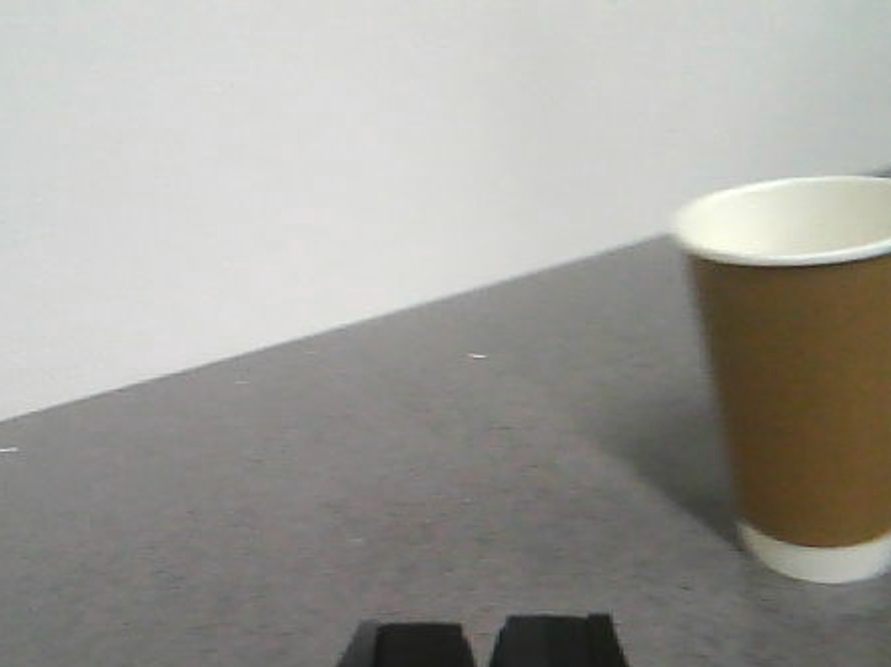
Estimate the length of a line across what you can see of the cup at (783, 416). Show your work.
Real span: about 14.6 cm
Edges: (762, 559), (820, 178)
Span in the image = sqrt((820 - 762)^2 + (559 - 178)^2) = 385 px
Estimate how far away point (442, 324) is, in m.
0.684
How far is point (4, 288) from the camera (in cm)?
61.6
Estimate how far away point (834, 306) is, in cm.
30.8
